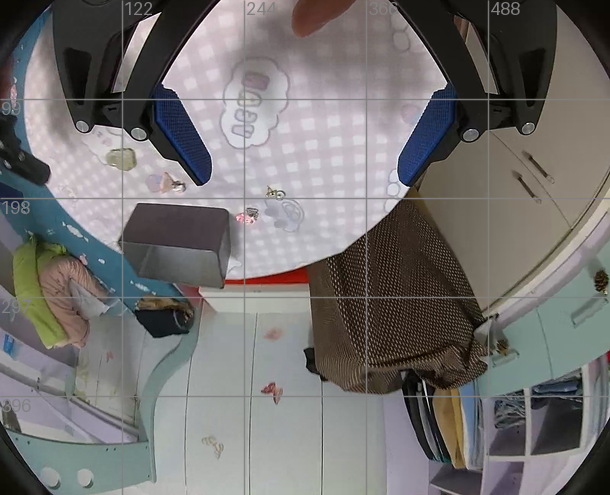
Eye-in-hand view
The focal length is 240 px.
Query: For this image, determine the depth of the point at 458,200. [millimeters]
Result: 716 millimetres
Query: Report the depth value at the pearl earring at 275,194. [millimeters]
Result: 270 millimetres
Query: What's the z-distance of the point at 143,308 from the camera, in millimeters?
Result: 1105 millimetres
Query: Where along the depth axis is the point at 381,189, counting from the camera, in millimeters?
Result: 267 millimetres
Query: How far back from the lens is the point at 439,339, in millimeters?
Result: 583 millimetres
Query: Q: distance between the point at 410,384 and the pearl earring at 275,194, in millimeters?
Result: 1156 millimetres
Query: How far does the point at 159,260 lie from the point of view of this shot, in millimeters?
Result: 317 millimetres
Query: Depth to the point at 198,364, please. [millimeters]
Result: 1194 millimetres
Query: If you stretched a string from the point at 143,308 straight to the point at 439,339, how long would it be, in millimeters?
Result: 1444 millimetres
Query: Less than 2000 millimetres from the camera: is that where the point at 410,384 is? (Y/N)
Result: Y
